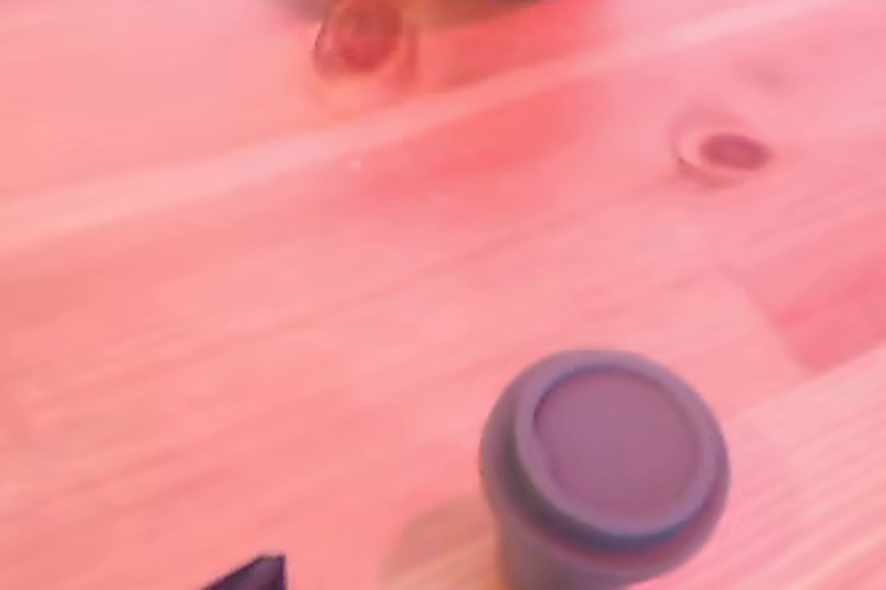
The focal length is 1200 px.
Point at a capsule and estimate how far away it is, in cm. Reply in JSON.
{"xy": [601, 476], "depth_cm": 16.4}
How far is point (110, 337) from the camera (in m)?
0.209
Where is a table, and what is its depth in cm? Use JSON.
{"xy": [44, 201], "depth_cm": 22.2}
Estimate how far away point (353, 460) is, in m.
0.206
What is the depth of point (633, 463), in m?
0.167
